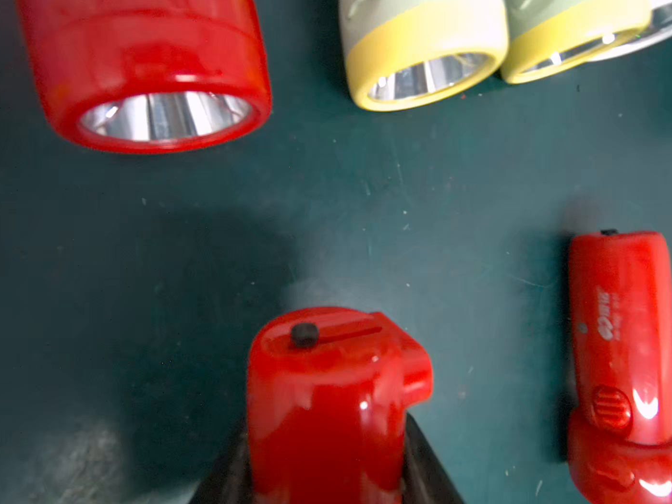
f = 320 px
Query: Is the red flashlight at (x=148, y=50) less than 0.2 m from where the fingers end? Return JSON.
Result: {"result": true}
